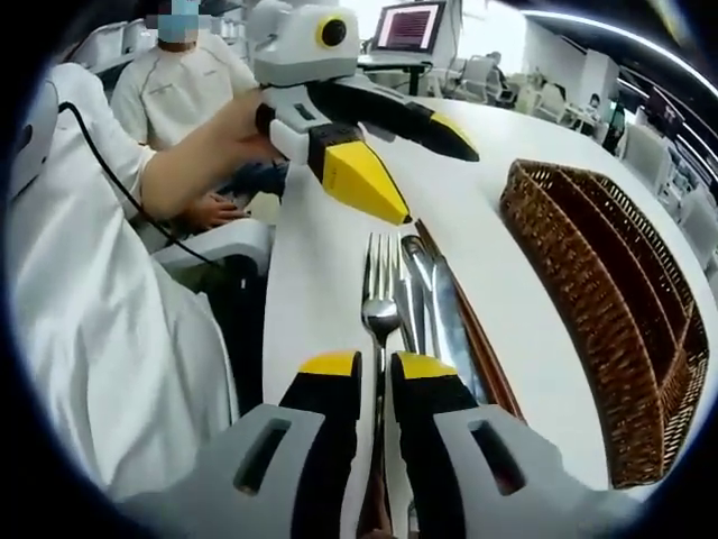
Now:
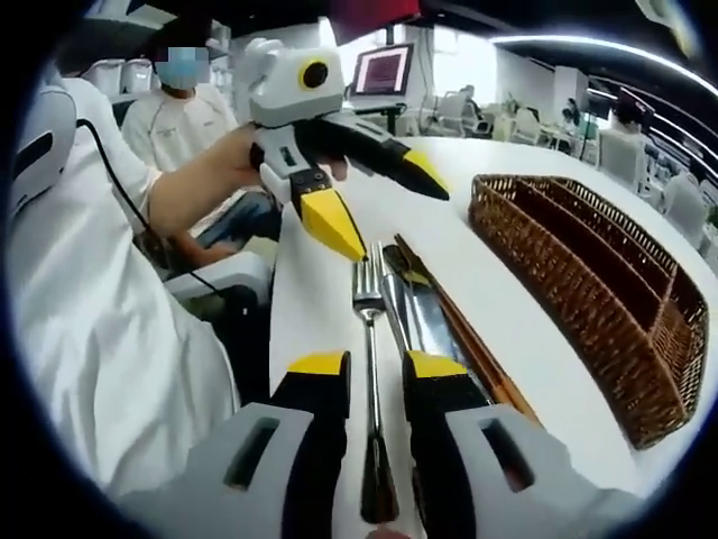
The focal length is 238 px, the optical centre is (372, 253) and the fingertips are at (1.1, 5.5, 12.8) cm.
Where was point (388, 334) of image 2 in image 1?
[398, 338]
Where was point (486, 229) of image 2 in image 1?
[519, 225]
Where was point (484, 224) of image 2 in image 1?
[517, 218]
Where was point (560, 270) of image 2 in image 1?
[592, 291]
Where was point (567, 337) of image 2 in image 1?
[586, 370]
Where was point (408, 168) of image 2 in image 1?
[436, 130]
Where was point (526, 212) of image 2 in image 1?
[568, 216]
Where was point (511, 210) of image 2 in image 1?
[553, 212]
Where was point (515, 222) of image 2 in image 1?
[558, 228]
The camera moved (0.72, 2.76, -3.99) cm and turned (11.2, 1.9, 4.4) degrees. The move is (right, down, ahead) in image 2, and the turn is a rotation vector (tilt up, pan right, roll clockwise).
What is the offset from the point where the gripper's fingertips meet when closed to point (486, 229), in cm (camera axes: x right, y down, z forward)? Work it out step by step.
Match in image 1: (519, 225)
Lens distortion: too large to triangulate
Depth by eye ~ 24.2 cm
Right of the camera ~ 12.7 cm
Down from the camera ~ -2.7 cm
From the fingertips = (right, down, depth) - fingertips = (12.7, -2.7, 24.2) - (1.1, 5.5, 12.8) = (11.6, -8.2, 11.4) cm
Is that point where the fingertips would close? no
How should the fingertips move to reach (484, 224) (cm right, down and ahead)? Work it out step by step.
Match in image 1: (517, 218)
Lens distortion: too large to triangulate
Depth by eye ~ 24.4 cm
Right of the camera ~ 12.5 cm
Down from the camera ~ -3.3 cm
From the fingertips = (right, down, depth) - fingertips = (12.5, -3.3, 24.4) - (1.1, 5.5, 12.8) = (11.4, -8.8, 11.6) cm
Is that point where the fingertips would close? no
